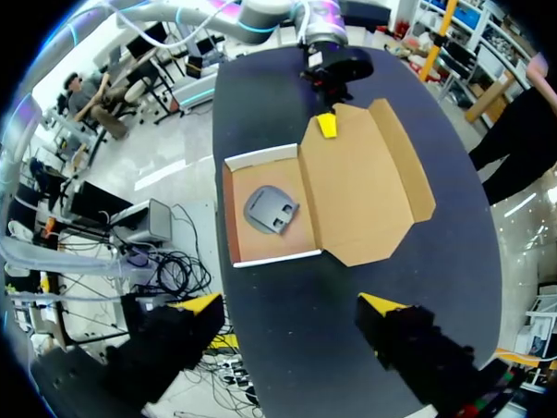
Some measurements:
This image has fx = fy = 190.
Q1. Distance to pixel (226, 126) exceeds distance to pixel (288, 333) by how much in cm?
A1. about 15.0 cm

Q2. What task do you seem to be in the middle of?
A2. Packing or closing a box

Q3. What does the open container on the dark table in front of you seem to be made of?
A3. Cardboard

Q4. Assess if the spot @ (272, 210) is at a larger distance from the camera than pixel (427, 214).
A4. yes

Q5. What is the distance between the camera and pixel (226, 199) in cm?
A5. about 34.2 cm

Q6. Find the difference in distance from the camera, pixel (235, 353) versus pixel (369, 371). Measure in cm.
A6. about 67.8 cm

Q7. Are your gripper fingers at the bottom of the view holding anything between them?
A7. No, there is nothing held between them.

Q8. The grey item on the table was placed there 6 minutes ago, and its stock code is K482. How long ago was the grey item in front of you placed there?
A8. It was placed there 6 minutes ago.

